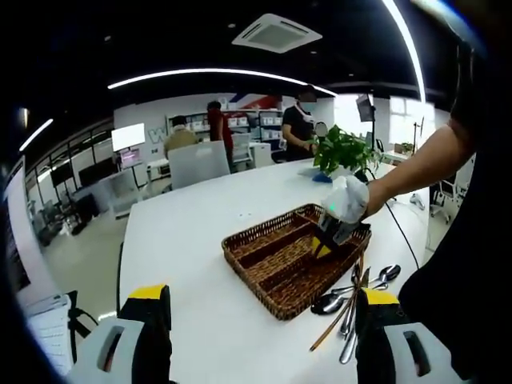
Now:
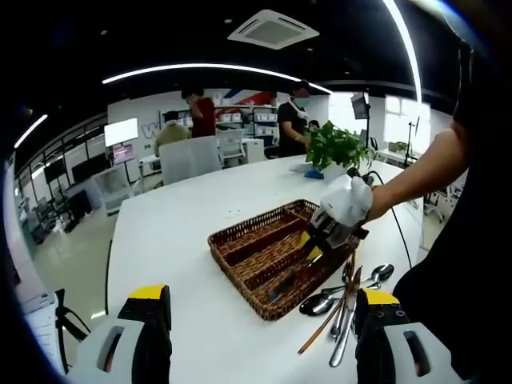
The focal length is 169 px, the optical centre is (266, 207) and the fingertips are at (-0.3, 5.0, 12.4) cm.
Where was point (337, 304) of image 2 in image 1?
[346, 303]
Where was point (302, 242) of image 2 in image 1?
[313, 245]
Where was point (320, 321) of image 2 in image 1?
[331, 320]
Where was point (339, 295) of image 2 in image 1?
[348, 295]
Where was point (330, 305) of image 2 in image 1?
[339, 304]
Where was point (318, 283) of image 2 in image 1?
[330, 284]
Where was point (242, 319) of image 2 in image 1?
[256, 319]
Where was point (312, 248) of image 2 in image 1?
[320, 248]
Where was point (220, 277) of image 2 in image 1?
[234, 279]
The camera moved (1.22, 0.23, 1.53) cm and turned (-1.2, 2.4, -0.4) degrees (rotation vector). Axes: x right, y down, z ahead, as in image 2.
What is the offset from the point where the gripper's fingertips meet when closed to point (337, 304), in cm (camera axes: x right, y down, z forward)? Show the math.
Match in image 1: (346, 303)
Lens distortion: too large to triangulate
Depth by eye ≈ 26.9 cm
Right of the camera ≈ 13.8 cm
Down from the camera ≈ 18.9 cm
Offset = (right, down, depth) - fingertips = (13.8, 18.9, 26.9) - (-0.3, 5.0, 12.4) = (14.1, 13.9, 14.5) cm
Between the fingers? no
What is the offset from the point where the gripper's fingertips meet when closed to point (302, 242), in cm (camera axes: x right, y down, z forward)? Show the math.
Match in image 1: (313, 245)
Lens distortion: small
Without the rotation = (313, 245) rotated by (1.2, -2.4, 0.4) degrees = (305, 241)
Disparity in x = 305 - 302 = 3 px, too small to triangulate
Depth by eye ≈ 36.1 cm
Right of the camera ≈ 7.9 cm
Down from the camera ≈ 7.6 cm
Offset = (right, down, depth) - fingertips = (7.9, 7.6, 36.1) - (-0.3, 5.0, 12.4) = (8.2, 2.6, 23.7) cm
Between the fingers? no
